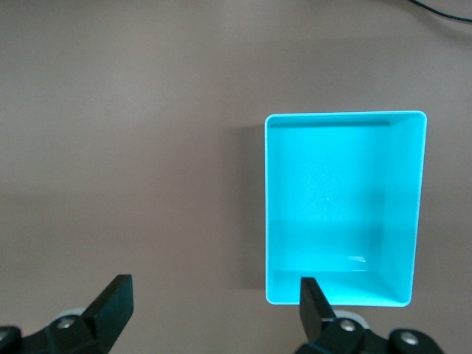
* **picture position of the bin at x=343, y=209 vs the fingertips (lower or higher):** higher
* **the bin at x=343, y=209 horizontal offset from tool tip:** right by 8.7 inches
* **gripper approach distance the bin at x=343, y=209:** 15.2 inches
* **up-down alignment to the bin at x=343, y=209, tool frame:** down by 1.9 inches
